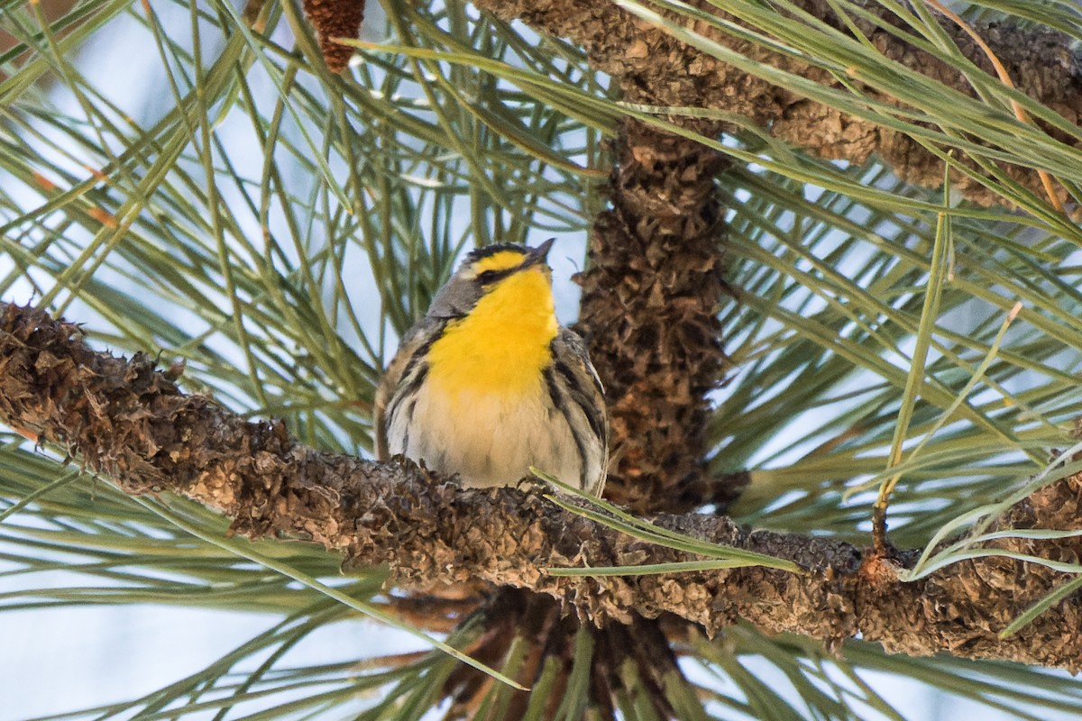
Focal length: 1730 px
(1) I need the width of the bird.
Solution: I'd put it at 5.1cm.
(2) Checking: how far is the bird from my camera right now?
Solution: I'd estimate 39.8cm.
